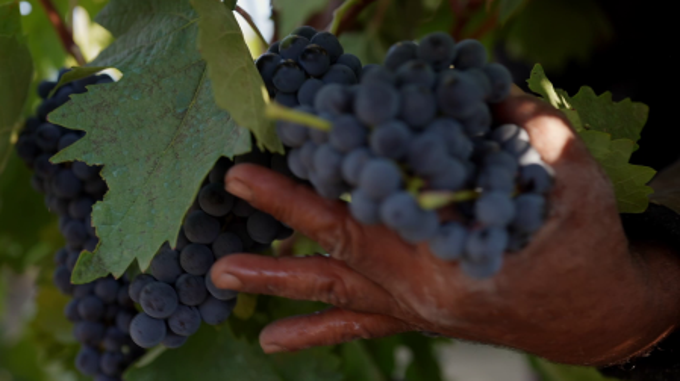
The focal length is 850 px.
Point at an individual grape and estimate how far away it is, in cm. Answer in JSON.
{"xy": [459, 94], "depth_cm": 32.0}
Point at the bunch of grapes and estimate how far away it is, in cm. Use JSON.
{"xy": [415, 145], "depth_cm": 30.7}
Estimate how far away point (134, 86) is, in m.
0.41
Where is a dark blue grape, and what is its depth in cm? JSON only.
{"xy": [376, 103], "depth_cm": 30.9}
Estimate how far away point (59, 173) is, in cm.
49.7
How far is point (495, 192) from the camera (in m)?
0.31
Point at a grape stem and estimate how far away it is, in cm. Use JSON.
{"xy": [296, 117], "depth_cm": 29.5}
